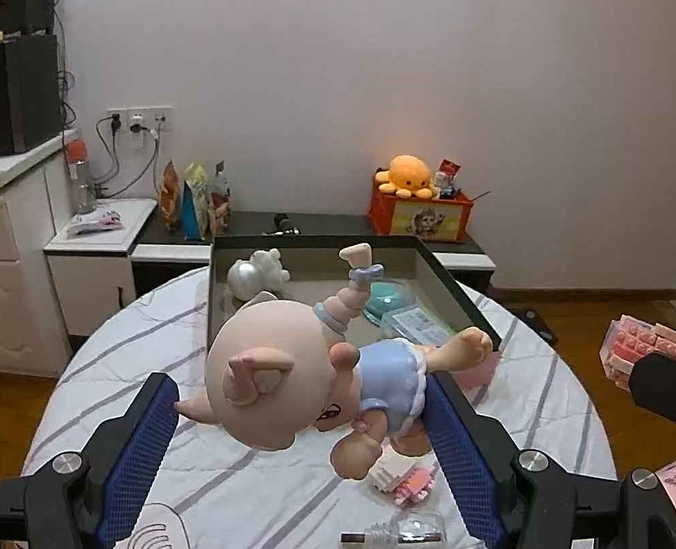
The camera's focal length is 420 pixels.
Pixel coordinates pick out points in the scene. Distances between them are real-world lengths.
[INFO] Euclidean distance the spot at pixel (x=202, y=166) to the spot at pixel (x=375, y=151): 62 centimetres.
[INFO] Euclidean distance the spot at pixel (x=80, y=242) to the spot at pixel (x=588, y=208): 211 centimetres.
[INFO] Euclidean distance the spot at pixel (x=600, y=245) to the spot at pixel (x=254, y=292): 202 centimetres.
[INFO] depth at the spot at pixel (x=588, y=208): 174 centimetres.
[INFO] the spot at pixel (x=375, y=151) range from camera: 148 centimetres.
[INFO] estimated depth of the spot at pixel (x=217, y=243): 51 centimetres.
